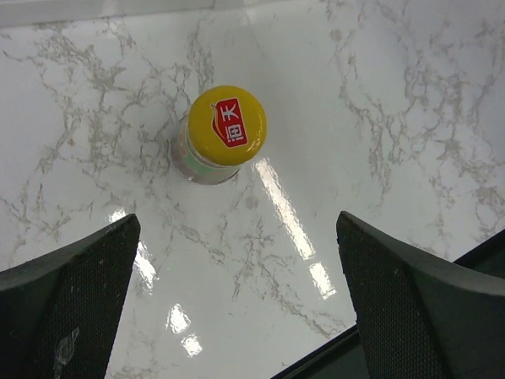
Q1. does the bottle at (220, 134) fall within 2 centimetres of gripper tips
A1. No.

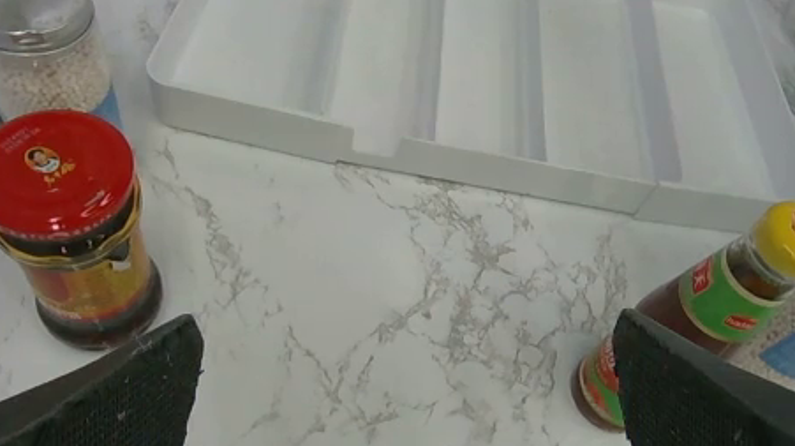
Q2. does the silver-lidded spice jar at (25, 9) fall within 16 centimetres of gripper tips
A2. No.

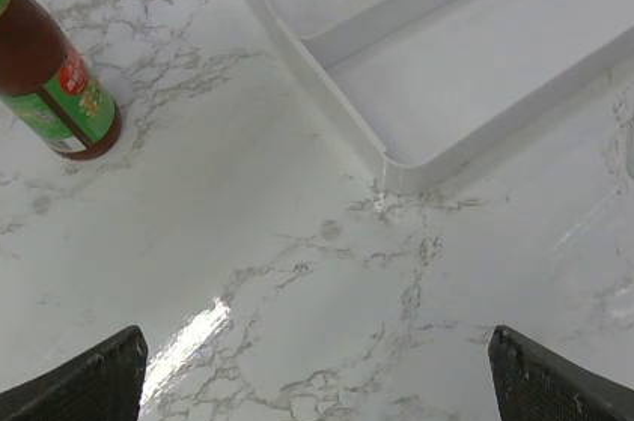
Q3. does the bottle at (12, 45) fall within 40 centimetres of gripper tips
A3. Yes.

